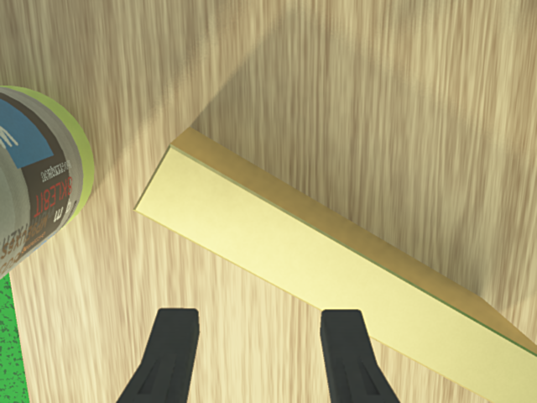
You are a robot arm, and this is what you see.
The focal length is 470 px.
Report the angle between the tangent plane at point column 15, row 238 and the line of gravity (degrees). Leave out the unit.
0
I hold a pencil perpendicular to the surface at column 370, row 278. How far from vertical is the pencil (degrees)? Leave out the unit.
0
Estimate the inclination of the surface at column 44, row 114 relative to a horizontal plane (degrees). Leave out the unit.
90
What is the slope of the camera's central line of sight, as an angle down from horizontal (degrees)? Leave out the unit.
76
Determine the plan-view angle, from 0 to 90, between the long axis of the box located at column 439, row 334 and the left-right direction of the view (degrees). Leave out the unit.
31
